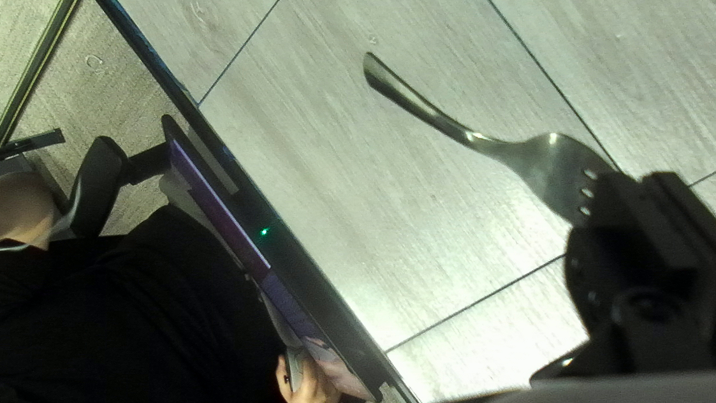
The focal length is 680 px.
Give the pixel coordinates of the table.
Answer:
(294, 46)

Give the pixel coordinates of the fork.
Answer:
(554, 171)

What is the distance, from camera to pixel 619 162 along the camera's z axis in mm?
480

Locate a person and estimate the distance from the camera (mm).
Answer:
[152, 366], 792 mm

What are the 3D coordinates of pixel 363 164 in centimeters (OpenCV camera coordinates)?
(0.5, -3.2, 60.7)

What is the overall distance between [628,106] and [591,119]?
2.6 cm

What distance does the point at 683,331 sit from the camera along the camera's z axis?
112 millimetres

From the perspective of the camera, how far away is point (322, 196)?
2.128 feet

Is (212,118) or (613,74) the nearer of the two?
(613,74)

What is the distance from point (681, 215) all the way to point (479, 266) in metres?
0.444

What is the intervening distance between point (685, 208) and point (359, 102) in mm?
455

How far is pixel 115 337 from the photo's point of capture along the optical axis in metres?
0.786

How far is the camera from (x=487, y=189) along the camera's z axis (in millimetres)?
547

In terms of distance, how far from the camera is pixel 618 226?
140 millimetres

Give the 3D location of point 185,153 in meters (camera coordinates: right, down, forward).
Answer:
(-0.182, -0.050, 0.729)

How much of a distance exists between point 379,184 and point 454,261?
9.3cm

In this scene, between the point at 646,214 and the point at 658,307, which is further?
the point at 646,214

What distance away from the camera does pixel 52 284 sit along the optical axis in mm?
818

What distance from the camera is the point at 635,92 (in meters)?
0.456

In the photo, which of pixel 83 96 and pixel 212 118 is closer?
pixel 212 118
